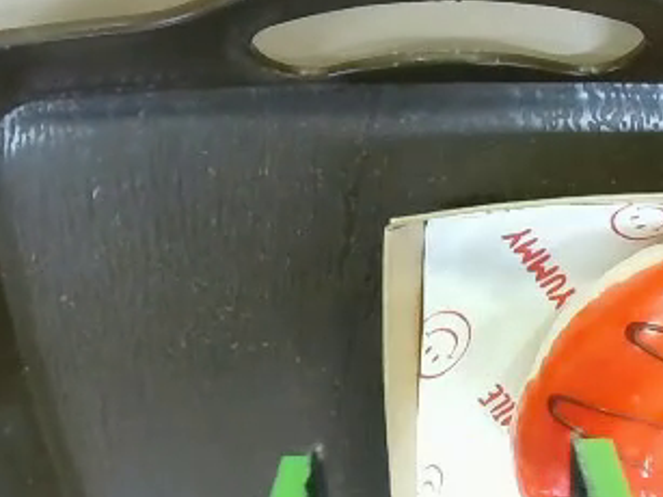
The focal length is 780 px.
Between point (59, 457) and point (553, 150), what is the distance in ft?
0.576

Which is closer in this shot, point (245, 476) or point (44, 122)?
point (44, 122)

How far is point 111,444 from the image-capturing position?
0.230 m

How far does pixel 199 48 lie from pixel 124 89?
0.029 meters

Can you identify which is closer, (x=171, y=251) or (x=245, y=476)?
(x=171, y=251)

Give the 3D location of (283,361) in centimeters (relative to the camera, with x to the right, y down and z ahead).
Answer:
(-1.3, 3.0, 21.0)

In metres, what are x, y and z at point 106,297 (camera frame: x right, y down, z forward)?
(-0.062, 0.013, 0.209)

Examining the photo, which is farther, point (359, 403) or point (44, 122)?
point (359, 403)

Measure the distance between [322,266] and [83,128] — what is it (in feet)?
0.232

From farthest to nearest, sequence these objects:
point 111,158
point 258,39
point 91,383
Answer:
point 91,383, point 111,158, point 258,39

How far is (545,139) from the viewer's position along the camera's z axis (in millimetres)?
178

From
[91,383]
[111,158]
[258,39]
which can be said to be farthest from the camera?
[91,383]

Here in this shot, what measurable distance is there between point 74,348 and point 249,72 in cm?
9.8

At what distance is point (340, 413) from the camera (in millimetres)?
214

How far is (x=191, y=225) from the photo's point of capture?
0.198m

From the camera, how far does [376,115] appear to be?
0.595 feet

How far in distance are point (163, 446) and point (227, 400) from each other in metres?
0.029

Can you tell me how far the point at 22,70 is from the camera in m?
0.172

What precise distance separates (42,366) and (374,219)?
0.110m

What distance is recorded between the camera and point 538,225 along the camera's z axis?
0.175m

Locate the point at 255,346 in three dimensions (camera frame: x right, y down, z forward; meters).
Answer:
(-0.021, 0.026, 0.209)

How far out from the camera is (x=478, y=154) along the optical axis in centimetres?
18.2

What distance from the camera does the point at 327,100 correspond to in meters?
0.181
